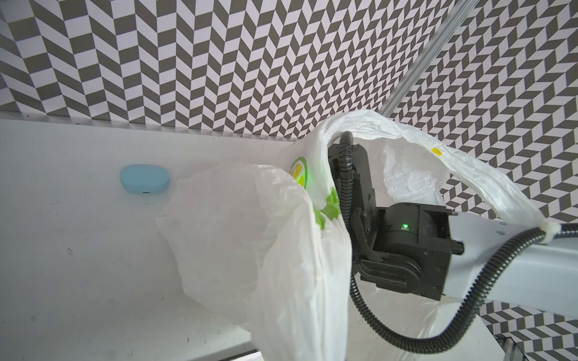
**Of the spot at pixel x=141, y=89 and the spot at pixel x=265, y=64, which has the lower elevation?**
The spot at pixel x=141, y=89

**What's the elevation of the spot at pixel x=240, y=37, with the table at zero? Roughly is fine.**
~189 mm

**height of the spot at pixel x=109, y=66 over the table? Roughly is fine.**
~84 mm

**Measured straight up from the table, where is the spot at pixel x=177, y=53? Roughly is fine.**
~133 mm

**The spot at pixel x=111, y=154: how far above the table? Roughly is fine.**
~0 mm

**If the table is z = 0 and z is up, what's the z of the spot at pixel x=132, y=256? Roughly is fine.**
~0 mm

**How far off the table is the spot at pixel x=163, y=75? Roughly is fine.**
~90 mm

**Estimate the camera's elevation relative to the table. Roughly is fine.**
~325 mm

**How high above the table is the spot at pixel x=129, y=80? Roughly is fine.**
~69 mm

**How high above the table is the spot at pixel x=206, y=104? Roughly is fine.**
~51 mm

